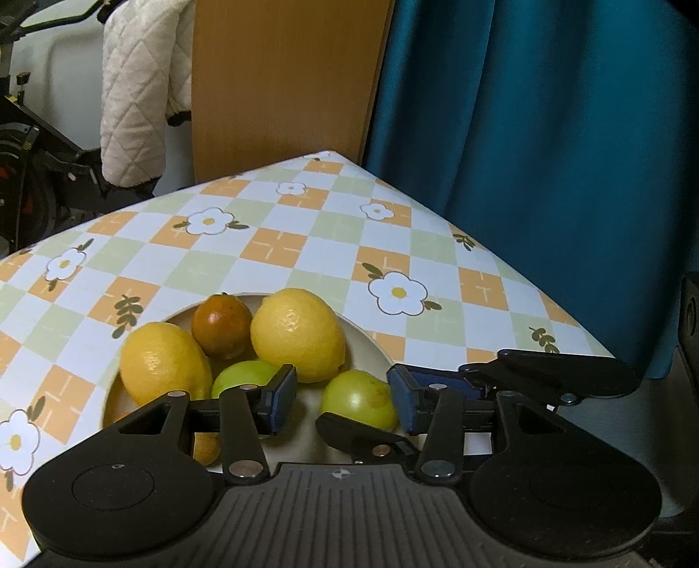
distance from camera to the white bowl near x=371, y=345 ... 221 millimeters
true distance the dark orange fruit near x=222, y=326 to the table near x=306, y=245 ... 154 millimeters
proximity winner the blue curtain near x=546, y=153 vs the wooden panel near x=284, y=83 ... The blue curtain
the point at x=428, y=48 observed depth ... 396 millimeters
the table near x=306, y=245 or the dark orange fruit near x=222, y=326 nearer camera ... The dark orange fruit
